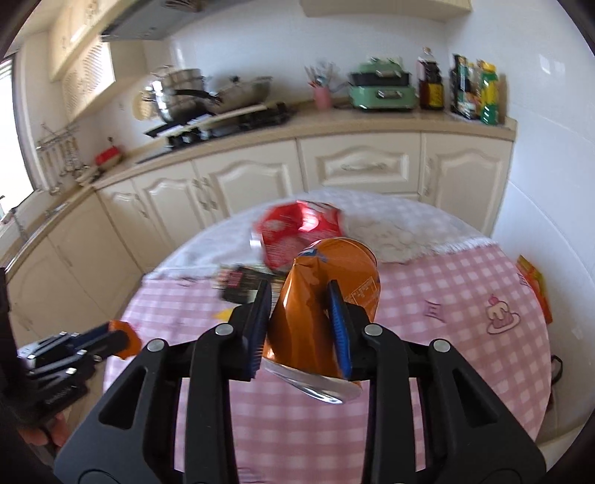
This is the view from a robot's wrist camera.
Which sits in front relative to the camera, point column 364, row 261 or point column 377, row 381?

point column 377, row 381

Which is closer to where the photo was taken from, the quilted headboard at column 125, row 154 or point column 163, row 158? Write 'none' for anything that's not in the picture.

none

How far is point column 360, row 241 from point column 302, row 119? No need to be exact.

0.64 m

